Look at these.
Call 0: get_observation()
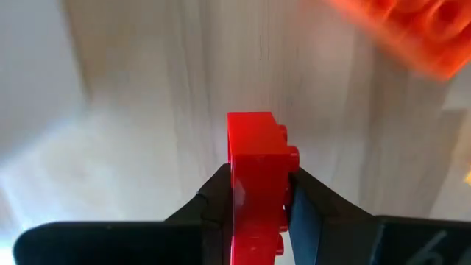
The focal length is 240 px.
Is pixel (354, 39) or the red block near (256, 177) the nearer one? red block near (256, 177)
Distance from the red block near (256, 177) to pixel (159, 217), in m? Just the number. 0.108
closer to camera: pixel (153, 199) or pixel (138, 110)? pixel (138, 110)
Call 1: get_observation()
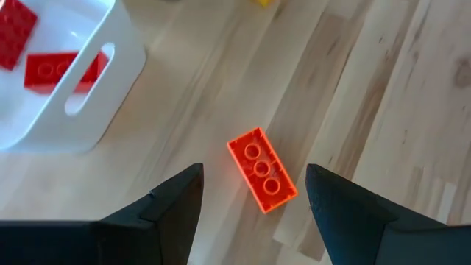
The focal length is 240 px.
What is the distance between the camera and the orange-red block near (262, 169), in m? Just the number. 0.194
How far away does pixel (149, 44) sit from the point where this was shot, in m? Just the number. 0.238
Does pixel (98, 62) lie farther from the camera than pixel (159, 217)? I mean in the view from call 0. no
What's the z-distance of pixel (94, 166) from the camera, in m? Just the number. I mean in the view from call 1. 0.213
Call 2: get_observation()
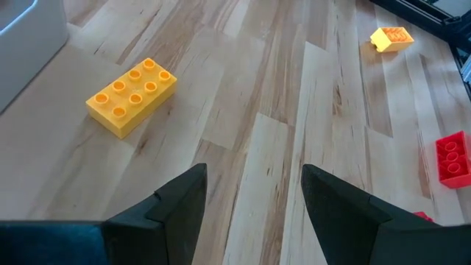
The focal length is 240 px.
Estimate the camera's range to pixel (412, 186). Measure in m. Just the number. 0.261
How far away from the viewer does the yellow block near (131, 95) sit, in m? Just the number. 0.176
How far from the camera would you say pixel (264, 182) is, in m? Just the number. 0.205
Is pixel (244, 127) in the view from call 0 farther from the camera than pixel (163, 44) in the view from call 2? no
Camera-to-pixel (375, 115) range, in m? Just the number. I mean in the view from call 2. 0.295
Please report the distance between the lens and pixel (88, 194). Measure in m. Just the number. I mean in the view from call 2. 0.159
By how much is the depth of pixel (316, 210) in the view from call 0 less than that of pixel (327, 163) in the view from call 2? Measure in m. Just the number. 0.170
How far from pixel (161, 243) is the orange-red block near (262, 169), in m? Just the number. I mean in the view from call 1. 0.141
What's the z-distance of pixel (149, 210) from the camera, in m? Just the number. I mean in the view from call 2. 0.064
